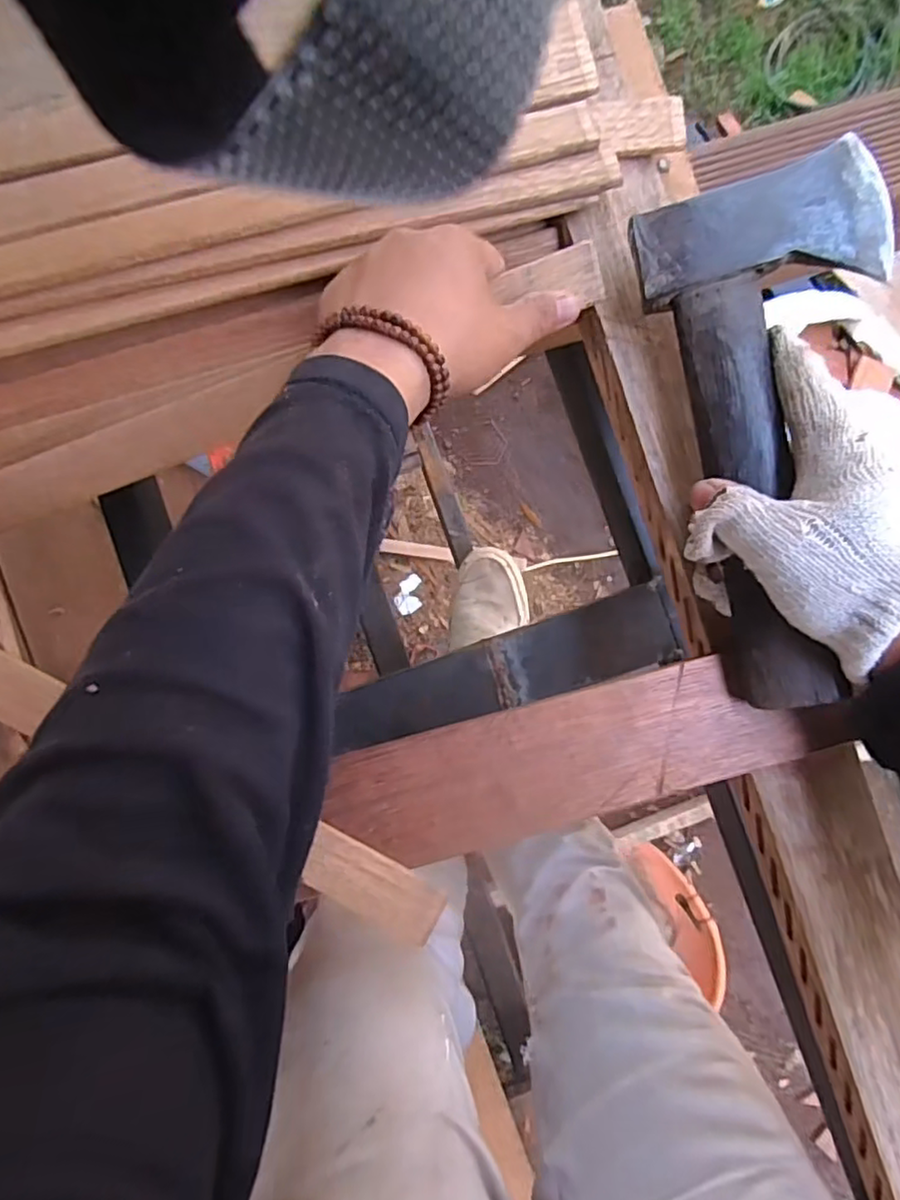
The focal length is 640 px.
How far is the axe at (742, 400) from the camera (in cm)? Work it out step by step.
Opposite edges: (734, 182), (850, 693)
Actual size: about 26.2 cm
Size in pixels = sqrt((850 - 734)^2 + (693 - 182)^2) = 524 px
Depth = focal length * actual size / size in pixels = 640 * 26.2 / 524 = 32.0 cm
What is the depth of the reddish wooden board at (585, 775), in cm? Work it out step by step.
Opposite edges: (349, 836), (837, 706)
Actual size: about 26.6 cm
Size in pixels = sqrt((837 - 349)^2 + (836 - 706)^2) = 505 px
Depth = focal length * actual size / size in pixels = 640 * 26.6 / 505 = 33.7 cm
